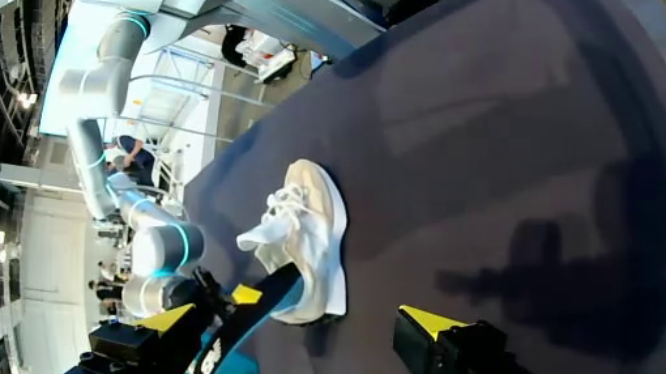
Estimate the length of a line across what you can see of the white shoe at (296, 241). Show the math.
Actual span ≈ 16.6 cm
Edge pixels: (236, 241), (340, 242)
Span in the image = √((340 - 236)² + (242 - 241)²) = 104 px
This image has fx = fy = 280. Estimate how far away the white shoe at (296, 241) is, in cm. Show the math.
Distance = focal length × actual span / span in the image = 280 × 16.6 / 104 = 44.7 cm
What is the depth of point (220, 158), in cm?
93.5
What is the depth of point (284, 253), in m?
0.411
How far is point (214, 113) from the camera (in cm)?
318.2
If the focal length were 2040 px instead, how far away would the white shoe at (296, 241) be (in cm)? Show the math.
Distance = focal length × actual span / span in the image = 2040 × 16.6 / 104 = 325.6 cm
